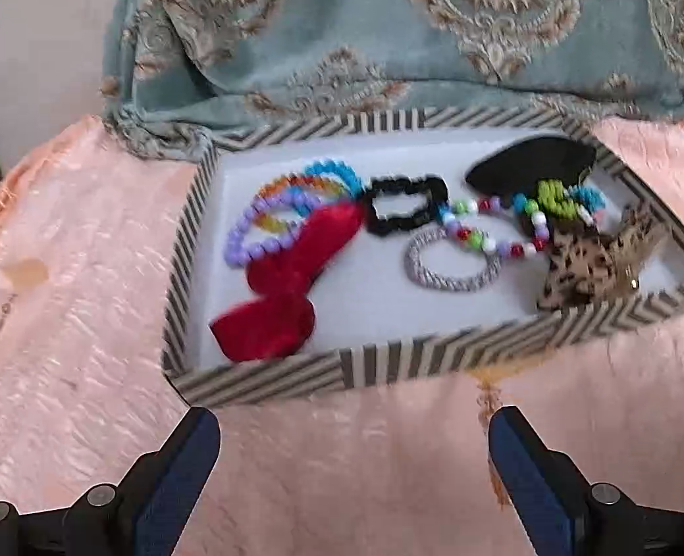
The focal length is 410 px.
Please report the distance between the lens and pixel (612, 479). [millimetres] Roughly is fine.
137 mm
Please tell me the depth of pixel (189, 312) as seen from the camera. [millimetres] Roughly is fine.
207 mm
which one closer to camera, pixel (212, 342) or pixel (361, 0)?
pixel (212, 342)
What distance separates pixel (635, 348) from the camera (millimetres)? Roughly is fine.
185 mm
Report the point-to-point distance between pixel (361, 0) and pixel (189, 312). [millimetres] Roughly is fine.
373 mm
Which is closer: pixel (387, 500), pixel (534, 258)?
pixel (387, 500)
